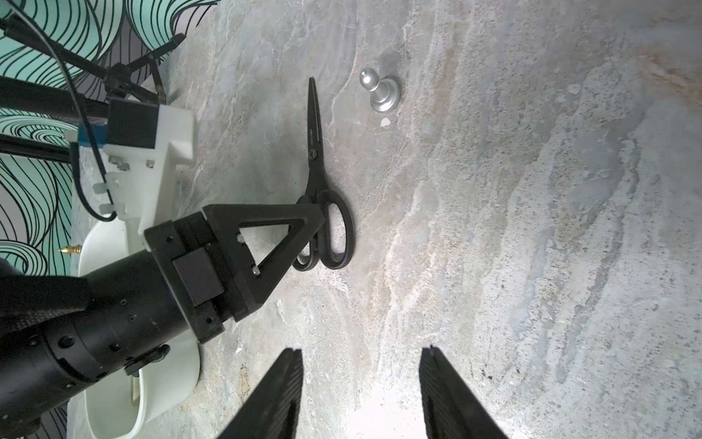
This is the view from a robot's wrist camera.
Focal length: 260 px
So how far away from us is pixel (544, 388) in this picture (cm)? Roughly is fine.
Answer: 15 centimetres
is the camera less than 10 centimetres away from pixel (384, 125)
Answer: No
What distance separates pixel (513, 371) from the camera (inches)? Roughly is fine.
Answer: 6 inches
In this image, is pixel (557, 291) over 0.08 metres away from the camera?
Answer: Yes
